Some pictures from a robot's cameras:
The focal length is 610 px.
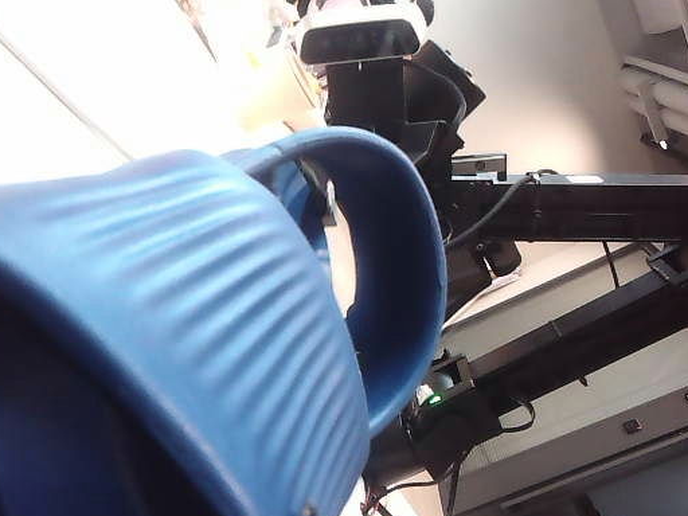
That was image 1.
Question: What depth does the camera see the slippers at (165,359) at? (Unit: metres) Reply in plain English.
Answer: Looking through the camera, the slippers at (165,359) are about 0.075 m away.

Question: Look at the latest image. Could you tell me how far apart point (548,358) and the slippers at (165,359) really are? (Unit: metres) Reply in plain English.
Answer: A string stretched from point (548,358) to the slippers at (165,359) would measure 0.526 m.

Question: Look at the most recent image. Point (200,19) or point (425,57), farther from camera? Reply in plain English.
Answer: As for point (200,19) and point (425,57), the farther away is point (200,19).

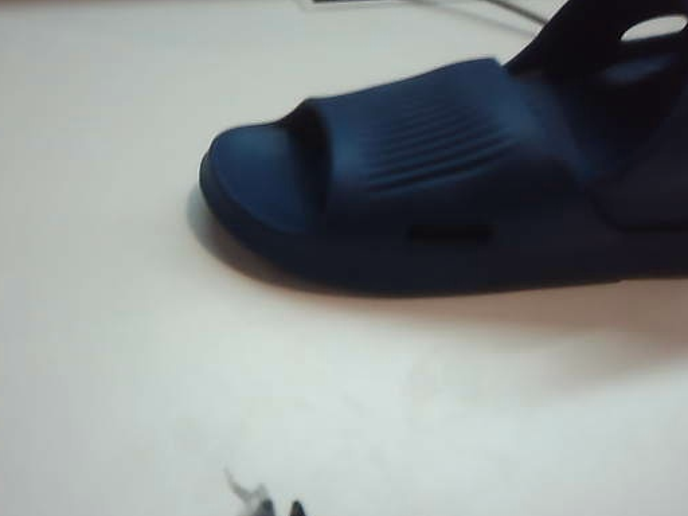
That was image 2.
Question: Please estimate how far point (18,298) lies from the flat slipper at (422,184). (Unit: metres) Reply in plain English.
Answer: The flat slipper at (422,184) lies at a distance from point (18,298) of about 0.173 m.

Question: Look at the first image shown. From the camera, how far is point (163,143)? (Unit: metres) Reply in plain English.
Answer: The distance from the camera to point (163,143) is 0.535 m.

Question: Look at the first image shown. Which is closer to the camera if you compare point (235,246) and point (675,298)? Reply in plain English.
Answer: Of point (235,246) and point (675,298), nearest the camera position is point (235,246).

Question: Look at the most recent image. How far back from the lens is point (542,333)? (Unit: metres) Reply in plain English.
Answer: Point (542,333) appears at a camera distance of 0.258 m.

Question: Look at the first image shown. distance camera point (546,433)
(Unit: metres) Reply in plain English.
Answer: The camera depth at point (546,433) is 2.653 m.

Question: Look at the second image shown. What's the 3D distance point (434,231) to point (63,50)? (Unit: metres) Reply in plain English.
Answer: From point (434,231) to point (63,50) it is 0.327 m.

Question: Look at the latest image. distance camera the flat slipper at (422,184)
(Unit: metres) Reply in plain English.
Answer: The flat slipper at (422,184) appears at a camera distance of 0.248 m.

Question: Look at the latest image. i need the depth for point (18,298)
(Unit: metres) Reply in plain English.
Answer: By my estimate, point (18,298) is 0.251 m from the camera.

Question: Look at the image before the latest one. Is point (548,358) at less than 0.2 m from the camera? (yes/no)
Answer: No.

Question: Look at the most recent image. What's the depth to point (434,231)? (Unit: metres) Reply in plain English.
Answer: Seen from the camera, point (434,231) lies at a depth of 0.253 m.

